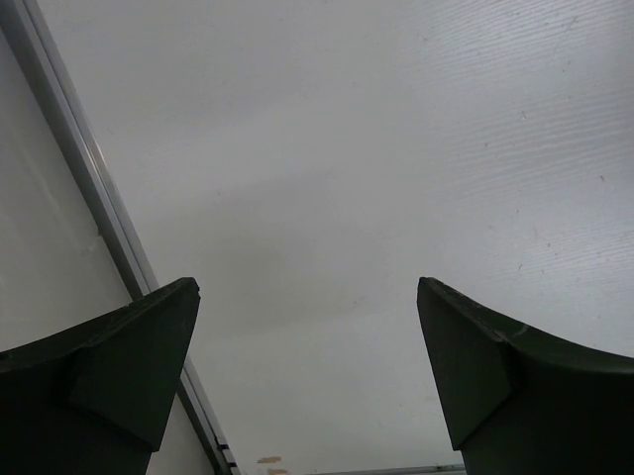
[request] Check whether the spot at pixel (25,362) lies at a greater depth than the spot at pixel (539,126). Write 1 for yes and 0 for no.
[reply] 0
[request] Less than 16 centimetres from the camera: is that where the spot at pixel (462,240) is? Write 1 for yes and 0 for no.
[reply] 0
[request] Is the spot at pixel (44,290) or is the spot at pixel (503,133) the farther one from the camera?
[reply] the spot at pixel (44,290)
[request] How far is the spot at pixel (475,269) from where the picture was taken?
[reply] about 33.8 centimetres
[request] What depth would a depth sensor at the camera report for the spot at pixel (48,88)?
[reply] about 37.5 centimetres
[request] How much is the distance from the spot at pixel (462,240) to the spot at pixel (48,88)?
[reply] about 41.8 centimetres
